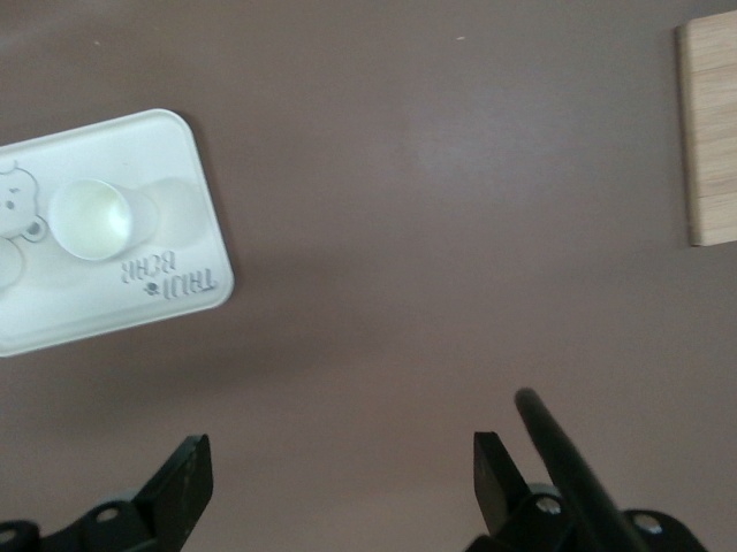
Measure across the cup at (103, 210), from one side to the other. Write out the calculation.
Real size ≈ 8.2 cm
Edge pixels: (103, 182), (103, 259)
Size in pixels = 259 - 182 = 77 px
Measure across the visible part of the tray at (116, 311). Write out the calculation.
Real size ≈ 22.5 cm
Edge pixels: (71, 130), (120, 329)
Size in pixels = √((120 - 71)² + (329 - 130)²) = 205 px
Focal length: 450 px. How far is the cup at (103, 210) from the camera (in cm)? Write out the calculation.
Depth = focal length · real size / size in pixels = 450 · 8.2 / 77 = 47.9 cm
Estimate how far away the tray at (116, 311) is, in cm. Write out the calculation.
Depth = focal length · real size / size in pixels = 450 · 22.5 / 205 = 49.4 cm
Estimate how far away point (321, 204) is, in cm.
49.6
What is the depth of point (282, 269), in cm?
50.7
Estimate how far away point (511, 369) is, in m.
0.529
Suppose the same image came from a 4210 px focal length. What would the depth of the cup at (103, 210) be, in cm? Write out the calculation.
Depth = focal length · real size / size in pixels = 4210 · 8.2 / 77 = 448.3 cm
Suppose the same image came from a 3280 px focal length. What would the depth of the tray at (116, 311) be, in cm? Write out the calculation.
Depth = focal length · real size / size in pixels = 3280 · 22.5 / 205 = 360.0 cm
